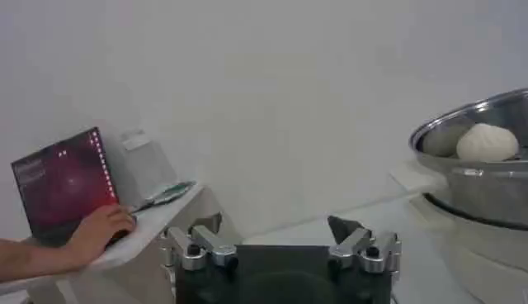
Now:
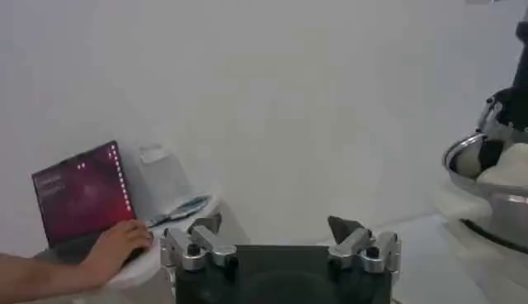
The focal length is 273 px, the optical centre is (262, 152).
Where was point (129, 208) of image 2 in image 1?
[112, 194]
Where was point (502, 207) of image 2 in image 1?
[459, 181]
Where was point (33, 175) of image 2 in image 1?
[13, 164]
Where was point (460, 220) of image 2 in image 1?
[422, 195]
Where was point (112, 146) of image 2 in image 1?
[94, 133]
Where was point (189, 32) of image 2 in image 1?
[169, 17]
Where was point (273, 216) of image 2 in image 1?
[256, 199]
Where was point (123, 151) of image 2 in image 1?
[105, 138]
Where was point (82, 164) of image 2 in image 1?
[63, 152]
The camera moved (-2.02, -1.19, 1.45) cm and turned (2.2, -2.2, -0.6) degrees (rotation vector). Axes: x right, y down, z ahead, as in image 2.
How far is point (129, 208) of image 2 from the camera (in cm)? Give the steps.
In image 1: (112, 194)
Lens distortion: small
With the camera's turn undone = (112, 194) rotated by (-2.2, 2.2, 0.6) degrees = (124, 202)
Parallax in y = 202 − 208 = -6 px, too small to triangulate
Depth by eye ≈ 77.7 cm
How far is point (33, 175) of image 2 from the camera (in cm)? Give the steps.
In image 1: (13, 164)
Lens distortion: small
With the camera's turn undone = (13, 164) rotated by (-2.2, 2.2, 0.6) degrees = (31, 171)
Parallax in y = 171 − 175 = -4 px, too small to triangulate
Depth by eye ≈ 88.5 cm
